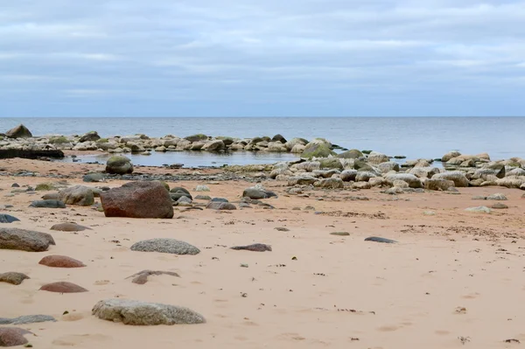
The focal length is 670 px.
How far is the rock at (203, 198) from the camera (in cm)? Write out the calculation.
Opposite edges: (194, 197), (211, 198)
Real span ≈ 39.0 cm
Span in pixels = sqrt((211 - 194)^2 + (198 - 197)^2) = 17 px
Distance = focal length * real span / span in pixels = 670 * 39.0 / 17 = 1537.1 cm
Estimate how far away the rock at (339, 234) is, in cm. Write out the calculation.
Opposite edges: (329, 233), (349, 233)
Real span ≈ 30.7 cm
Span in pixels = 349 - 329 = 20 px
Distance = focal length * real span / span in pixels = 670 * 30.7 / 20 = 1028.5 cm
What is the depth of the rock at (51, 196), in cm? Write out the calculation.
Opposite edges: (41, 197), (58, 197)
Real span ≈ 34.2 cm
Span in pixels = 58 - 41 = 17 px
Distance = focal length * real span / span in pixels = 670 * 34.2 / 17 = 1347.9 cm
